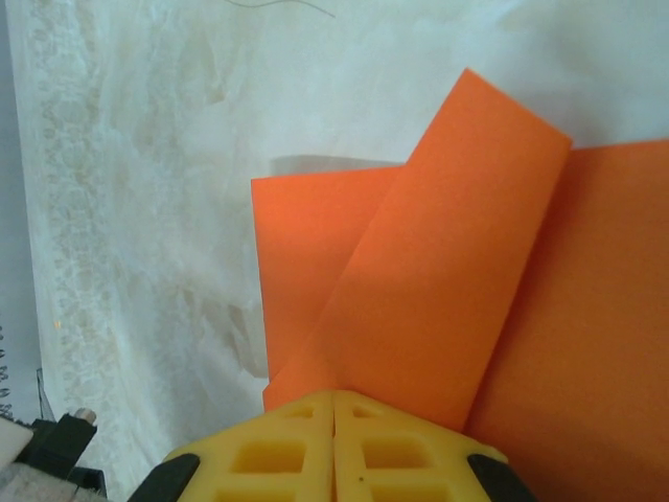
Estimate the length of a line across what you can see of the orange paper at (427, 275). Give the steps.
Real size ≈ 3.0 cm
Edge pixels: (362, 235), (503, 321)
Apparent size = √((503 − 362)² + (321 − 235)²) = 165 px
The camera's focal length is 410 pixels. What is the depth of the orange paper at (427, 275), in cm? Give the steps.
Distance from the camera = focal length × real size / apparent size = 410 × 3.0 / 165 = 7.5 cm
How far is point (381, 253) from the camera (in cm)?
7.9
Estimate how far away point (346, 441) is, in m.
0.07
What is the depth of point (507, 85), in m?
0.06
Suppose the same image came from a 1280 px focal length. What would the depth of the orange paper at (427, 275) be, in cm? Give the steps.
Distance from the camera = focal length × real size / apparent size = 1280 × 3.0 / 165 = 23.3 cm
